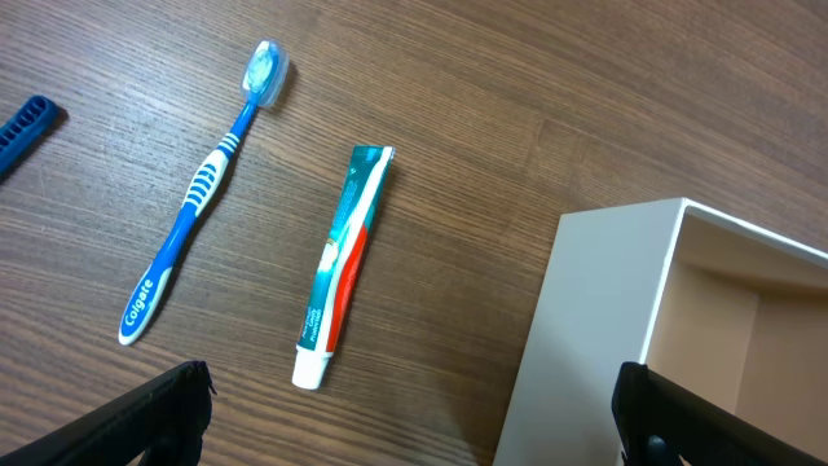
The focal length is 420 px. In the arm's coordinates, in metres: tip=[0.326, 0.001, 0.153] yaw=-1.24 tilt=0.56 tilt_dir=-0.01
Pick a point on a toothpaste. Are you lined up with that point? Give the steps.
Toothpaste: pixel (338, 271)
Where the gripper would land: (356, 306)
Error right in the image ≈ -0.013 m
Error up in the image ≈ 0.021 m
Image right, in the arm's axes = (cos(yaw), sin(yaw)) = (cos(-1.24), sin(-1.24)) = (0.325, -0.946)
Image up, in the arm's axes = (-sin(yaw), cos(yaw)) = (0.946, 0.325)
Move = error right × image right + error up × image up = -0.013 × (0.325, -0.946) + 0.021 × (0.946, 0.325) = (0.016, 0.019) m
Target = tip + move = (0.326, 0.001) + (0.016, 0.019) = (0.342, 0.020) m
Distance to move = √(0.016² + 0.019²) = 0.025 m
Lined up (within 0.02 m)? 0.025 ≥ 0.02, so no
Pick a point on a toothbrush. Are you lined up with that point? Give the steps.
Toothbrush: pixel (265, 71)
Where the gripper would land: (356, 306)
Error right in the image ≈ -0.055 m
Error up in the image ≈ 0.130 m
Image right, in the arm's axes = (cos(yaw), sin(yaw)) = (cos(-1.24), sin(-1.24)) = (0.325, -0.946)
Image up, in the arm's axes = (-sin(yaw), cos(yaw)) = (0.946, 0.325)
Move = error right × image right + error up × image up = -0.055 × (0.325, -0.946) + 0.130 × (0.946, 0.325) = (0.105, 0.094) m
Target = tip + move = (0.326, 0.001) + (0.105, 0.094) = (0.431, 0.095) m
Distance to move = √(0.105² + 0.094²) = 0.141 m
Lined up (within 0.02 m)? 0.141 ≥ 0.02, so no
